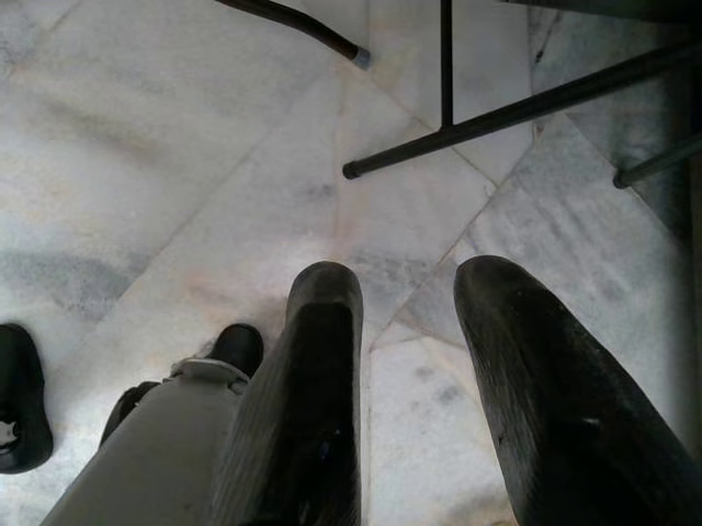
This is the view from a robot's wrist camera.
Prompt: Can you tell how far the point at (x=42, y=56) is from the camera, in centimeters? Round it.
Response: ~62 centimeters

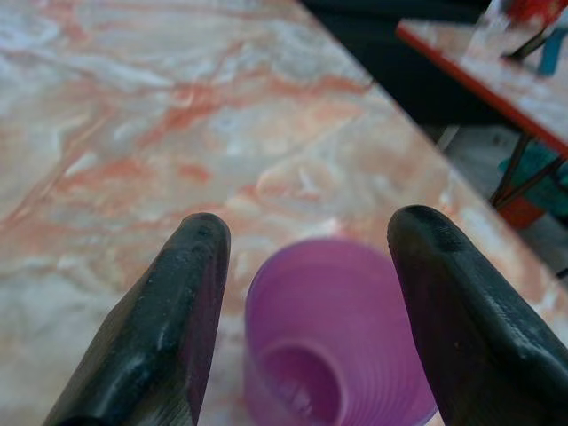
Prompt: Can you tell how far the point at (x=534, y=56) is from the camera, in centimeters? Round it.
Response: ~75 centimeters

